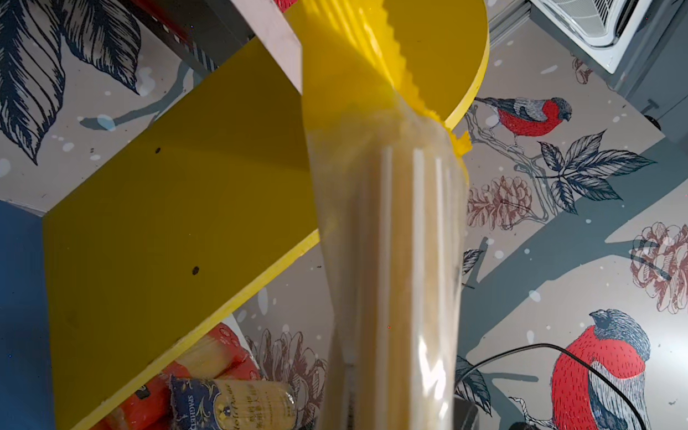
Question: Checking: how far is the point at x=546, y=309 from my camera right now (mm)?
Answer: 685

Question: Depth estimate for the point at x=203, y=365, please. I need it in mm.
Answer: 541

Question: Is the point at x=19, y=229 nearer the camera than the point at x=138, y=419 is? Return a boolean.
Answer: true

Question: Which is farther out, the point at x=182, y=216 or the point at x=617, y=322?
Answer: point at x=617, y=322

